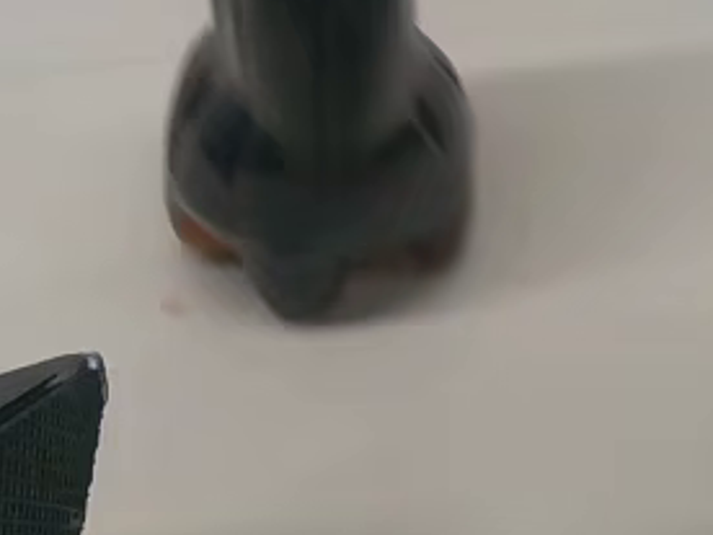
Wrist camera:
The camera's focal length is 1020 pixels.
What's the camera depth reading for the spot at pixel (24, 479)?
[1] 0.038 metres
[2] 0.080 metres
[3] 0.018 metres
2
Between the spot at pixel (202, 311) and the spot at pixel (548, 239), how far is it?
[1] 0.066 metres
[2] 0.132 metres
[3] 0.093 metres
1
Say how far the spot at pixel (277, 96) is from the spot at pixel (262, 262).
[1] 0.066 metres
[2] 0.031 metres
2
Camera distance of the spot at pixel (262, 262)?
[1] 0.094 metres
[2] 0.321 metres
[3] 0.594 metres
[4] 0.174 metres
4
